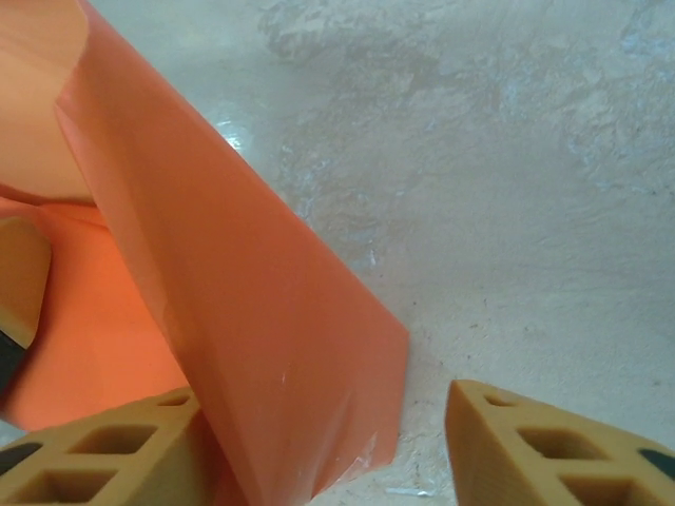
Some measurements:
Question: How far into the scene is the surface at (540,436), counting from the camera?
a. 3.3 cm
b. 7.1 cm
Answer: b.

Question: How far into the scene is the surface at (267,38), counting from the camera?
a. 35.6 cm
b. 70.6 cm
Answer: a.

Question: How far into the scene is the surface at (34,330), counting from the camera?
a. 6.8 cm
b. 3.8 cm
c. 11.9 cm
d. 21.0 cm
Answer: c.

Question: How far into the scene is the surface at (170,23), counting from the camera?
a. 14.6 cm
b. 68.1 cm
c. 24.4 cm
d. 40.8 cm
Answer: d.

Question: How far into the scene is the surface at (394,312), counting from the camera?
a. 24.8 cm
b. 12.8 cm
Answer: a.

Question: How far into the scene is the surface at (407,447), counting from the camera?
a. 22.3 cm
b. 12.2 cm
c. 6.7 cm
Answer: a.

